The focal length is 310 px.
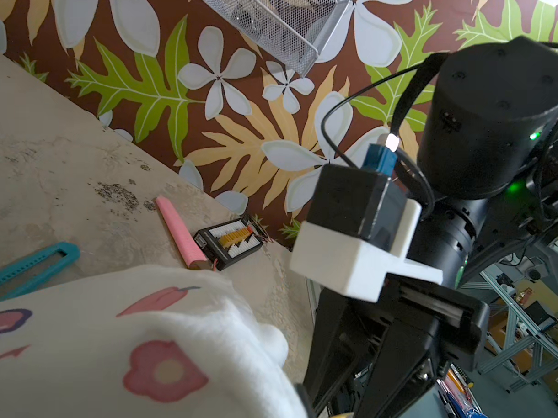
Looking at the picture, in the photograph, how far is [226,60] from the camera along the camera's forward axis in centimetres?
58.3

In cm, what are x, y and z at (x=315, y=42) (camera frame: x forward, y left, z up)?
(55.4, -6.6, 27.2)

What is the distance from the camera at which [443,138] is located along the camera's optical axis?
6.69 inches

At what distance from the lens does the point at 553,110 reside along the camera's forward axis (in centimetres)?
14.4

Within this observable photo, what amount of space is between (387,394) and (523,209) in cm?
16.7

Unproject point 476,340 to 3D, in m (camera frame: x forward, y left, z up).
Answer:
(0.149, -0.101, -0.063)

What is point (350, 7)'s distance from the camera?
0.543m

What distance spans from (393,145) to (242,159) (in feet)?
1.821

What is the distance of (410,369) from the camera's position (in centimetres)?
14.7

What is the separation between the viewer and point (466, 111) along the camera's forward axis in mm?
150

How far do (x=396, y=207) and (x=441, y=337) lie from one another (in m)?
0.089

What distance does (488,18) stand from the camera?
55.0cm

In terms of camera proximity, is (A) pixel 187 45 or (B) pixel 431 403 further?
(B) pixel 431 403

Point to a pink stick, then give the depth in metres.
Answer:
(178, 231), 0.458 metres

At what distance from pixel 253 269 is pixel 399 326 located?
1.314ft

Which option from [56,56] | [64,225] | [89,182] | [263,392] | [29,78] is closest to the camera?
[263,392]

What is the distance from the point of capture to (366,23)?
21.77 inches

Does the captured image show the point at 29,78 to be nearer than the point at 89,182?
No
